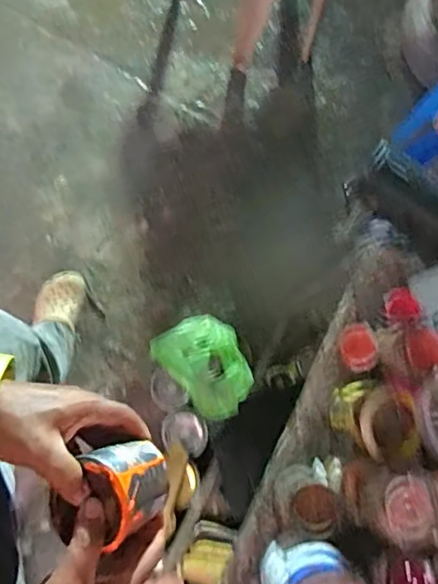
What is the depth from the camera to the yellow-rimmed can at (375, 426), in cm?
69.7
